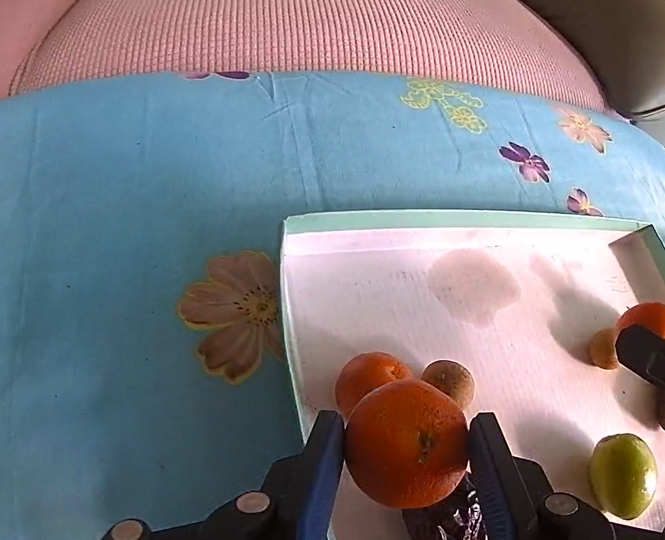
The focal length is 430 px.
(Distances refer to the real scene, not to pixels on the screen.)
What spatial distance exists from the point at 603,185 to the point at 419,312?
0.252 meters

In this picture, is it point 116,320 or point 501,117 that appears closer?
point 116,320

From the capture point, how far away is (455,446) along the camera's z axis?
0.344 ft

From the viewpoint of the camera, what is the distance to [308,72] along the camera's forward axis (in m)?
0.332

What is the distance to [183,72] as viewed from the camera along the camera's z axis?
0.308 metres

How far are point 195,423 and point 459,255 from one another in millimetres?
174

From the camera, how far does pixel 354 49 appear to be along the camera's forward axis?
1.261ft

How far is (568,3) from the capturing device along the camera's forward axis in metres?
0.526

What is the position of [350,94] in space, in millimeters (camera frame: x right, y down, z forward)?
(10, -139, 320)

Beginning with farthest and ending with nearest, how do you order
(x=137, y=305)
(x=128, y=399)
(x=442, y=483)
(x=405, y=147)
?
(x=405, y=147), (x=137, y=305), (x=128, y=399), (x=442, y=483)

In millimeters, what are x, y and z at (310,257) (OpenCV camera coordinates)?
(-12, -7, 229)

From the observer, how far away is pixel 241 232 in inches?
9.33

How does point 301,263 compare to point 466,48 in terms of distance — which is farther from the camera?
point 466,48

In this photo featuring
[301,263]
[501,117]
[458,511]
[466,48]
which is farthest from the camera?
[466,48]

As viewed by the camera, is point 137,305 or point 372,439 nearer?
point 372,439

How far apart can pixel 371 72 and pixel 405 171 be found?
13.0 cm

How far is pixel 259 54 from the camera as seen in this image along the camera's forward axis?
0.358m

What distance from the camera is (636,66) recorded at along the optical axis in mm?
447

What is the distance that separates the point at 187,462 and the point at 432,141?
26.7cm

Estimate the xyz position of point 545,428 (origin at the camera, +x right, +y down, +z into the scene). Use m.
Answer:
(0.113, 0.085, 0.199)

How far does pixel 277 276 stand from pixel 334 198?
0.065 m

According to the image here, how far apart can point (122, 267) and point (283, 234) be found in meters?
0.093

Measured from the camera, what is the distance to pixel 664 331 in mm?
144
